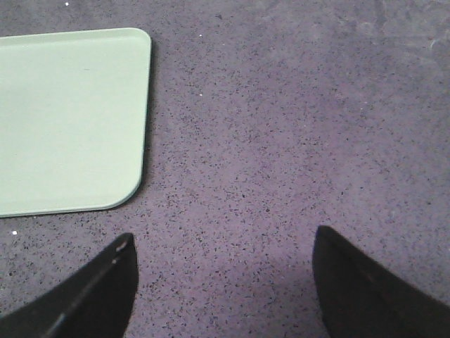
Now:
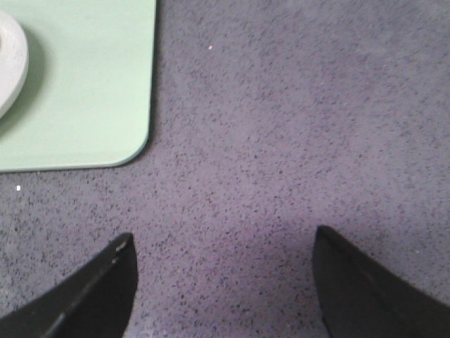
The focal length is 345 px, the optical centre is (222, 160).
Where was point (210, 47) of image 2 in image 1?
[200, 95]
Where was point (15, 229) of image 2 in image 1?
[10, 274]
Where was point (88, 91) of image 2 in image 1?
[85, 138]
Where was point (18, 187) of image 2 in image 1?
[14, 232]
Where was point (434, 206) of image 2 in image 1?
[415, 240]
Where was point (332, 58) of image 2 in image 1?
[313, 103]
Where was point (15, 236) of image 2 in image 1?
[10, 281]
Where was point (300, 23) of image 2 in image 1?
[282, 71]
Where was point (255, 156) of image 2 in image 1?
[243, 195]
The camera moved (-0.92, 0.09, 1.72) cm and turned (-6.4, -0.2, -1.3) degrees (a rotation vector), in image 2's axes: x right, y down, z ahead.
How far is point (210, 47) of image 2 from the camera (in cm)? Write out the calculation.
In image 1: (200, 95)
Lens distortion: small
With the camera's turn undone = (200, 95) rotated by (6.4, 0.2, 1.3) degrees = (203, 54)
Disparity in x = 203 - 210 = -7 px, too small to triangulate
Estimated depth ≈ 38.2 cm
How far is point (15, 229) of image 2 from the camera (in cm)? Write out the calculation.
In image 1: (10, 274)
Lens distortion: small
With the camera's turn undone = (10, 274) rotated by (6.4, 0.2, 1.3) degrees = (16, 228)
Disparity in x = 16 - 15 = 1 px, too small to triangulate
Estimated depth ≈ 29.8 cm
